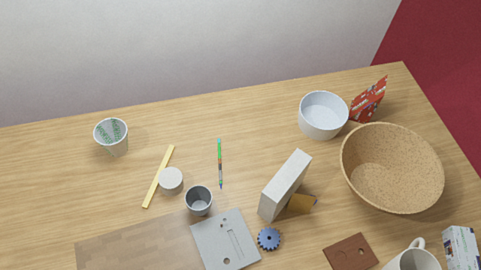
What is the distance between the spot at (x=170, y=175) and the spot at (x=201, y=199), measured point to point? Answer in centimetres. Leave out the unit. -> 8.0
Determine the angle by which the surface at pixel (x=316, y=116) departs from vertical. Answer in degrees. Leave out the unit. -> 90
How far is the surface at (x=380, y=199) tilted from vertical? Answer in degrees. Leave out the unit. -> 90
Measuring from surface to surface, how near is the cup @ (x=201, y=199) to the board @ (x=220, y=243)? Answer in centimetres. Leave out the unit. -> 1.0
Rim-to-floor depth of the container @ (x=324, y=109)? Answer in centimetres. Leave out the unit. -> 4.9
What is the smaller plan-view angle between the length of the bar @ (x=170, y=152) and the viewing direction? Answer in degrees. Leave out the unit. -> 12
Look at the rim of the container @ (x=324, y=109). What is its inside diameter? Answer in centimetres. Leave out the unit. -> 11.1
